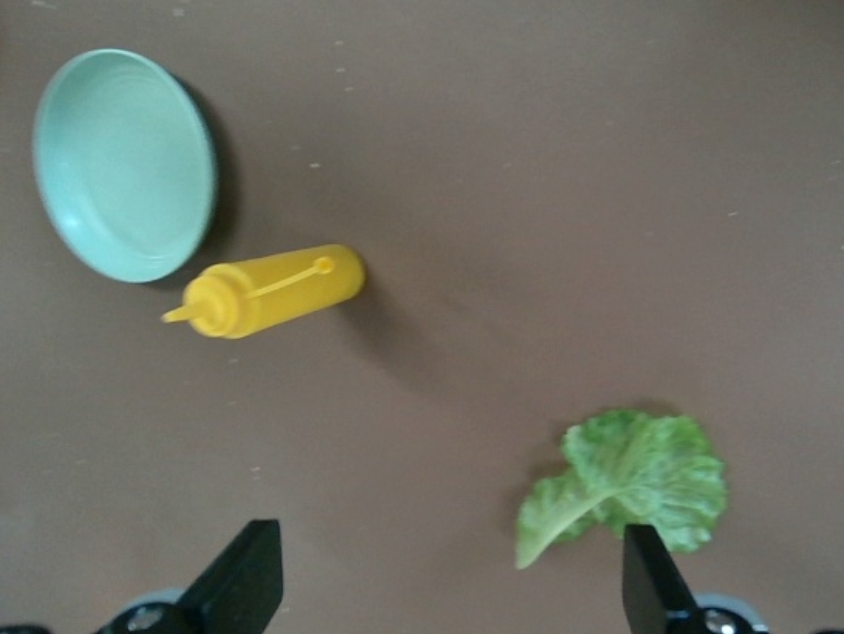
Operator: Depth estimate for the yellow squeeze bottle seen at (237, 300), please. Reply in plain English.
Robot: The yellow squeeze bottle seen at (237, 300) has a depth from the camera of 35.8 cm.
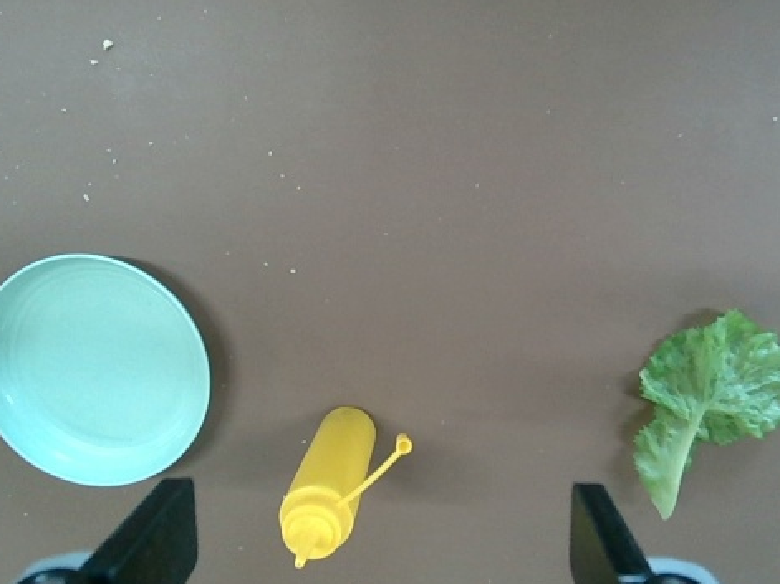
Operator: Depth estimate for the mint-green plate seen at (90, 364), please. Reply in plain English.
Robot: The mint-green plate seen at (90, 364) has a depth from the camera of 54.1 cm.
